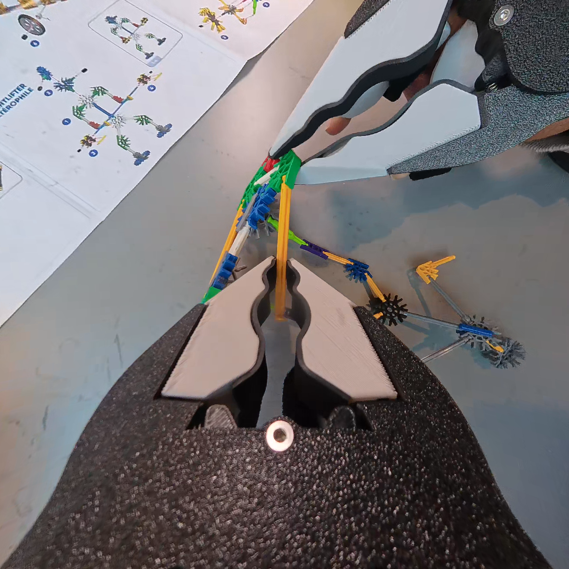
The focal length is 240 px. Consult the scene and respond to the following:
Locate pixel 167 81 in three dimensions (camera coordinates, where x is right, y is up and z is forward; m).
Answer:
(-0.103, 0.180, 0.212)

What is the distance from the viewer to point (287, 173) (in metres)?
0.141

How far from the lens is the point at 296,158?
0.469 ft

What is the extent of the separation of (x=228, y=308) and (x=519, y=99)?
14.8 centimetres

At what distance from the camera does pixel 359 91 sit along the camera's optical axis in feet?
0.409

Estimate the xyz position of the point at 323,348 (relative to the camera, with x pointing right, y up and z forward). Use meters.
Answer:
(0.013, -0.021, 0.078)

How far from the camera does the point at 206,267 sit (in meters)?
0.181

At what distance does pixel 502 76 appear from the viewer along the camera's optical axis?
10.1 centimetres

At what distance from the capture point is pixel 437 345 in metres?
0.178

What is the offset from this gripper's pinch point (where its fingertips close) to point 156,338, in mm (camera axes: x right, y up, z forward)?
(-91, -52, 16)

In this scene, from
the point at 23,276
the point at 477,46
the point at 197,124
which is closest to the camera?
the point at 477,46

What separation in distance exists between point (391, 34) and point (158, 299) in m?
0.198

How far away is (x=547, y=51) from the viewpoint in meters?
0.090

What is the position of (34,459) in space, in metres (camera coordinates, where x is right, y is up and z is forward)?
(-0.156, -0.109, 0.149)

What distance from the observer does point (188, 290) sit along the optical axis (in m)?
0.177

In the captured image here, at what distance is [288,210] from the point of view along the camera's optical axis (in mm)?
142

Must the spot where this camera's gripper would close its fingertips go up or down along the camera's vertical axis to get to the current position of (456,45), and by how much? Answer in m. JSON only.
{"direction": "up", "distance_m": 0.101}

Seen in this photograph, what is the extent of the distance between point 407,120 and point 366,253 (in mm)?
93

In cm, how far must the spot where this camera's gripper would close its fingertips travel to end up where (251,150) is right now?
11.6

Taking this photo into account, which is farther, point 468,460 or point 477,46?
point 477,46

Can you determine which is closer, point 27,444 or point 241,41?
point 27,444

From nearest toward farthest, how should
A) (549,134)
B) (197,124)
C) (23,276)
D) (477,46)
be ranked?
(477,46) → (549,134) → (23,276) → (197,124)

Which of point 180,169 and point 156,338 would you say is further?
point 180,169

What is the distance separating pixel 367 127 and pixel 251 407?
0.250 meters

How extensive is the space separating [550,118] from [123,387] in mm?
185

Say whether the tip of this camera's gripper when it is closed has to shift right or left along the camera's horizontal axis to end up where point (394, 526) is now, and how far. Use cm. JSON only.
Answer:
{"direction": "right", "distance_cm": 1.9}

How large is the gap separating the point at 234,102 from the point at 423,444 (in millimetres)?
265
